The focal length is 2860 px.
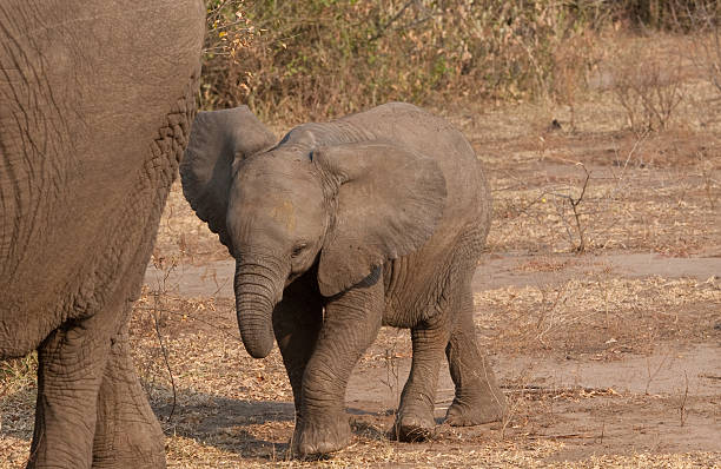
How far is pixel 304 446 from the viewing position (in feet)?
35.8

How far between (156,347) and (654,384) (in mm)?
3009

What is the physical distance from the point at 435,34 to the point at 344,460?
22.3 metres

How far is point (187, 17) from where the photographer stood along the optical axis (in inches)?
277

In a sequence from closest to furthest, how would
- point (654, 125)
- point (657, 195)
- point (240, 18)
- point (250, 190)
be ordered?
point (250, 190) < point (240, 18) < point (657, 195) < point (654, 125)

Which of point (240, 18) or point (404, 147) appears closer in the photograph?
point (404, 147)

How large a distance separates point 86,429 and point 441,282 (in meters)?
4.40

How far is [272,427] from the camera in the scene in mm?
12172

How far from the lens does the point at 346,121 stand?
12.1 meters

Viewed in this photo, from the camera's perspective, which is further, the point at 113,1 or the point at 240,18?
the point at 240,18

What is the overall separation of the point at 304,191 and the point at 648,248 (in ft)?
29.2

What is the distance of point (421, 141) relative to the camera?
484 inches

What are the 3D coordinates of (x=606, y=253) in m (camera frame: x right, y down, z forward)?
(1.64, 0.13, 19.05)

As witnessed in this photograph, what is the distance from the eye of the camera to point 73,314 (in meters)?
7.54

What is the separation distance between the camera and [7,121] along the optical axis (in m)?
6.41

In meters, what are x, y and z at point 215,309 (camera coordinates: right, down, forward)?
(-0.84, 0.43, 16.55)

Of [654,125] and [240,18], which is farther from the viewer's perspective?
[654,125]

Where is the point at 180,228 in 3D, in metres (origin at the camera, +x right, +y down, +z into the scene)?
(-1.35, -0.05, 21.52)

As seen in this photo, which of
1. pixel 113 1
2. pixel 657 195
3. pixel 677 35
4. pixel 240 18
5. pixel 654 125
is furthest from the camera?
pixel 677 35

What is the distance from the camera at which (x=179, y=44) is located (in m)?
7.03

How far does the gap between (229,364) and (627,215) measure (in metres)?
7.51

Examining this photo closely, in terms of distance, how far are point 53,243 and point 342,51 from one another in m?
23.8

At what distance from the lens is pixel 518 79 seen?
34.9 metres
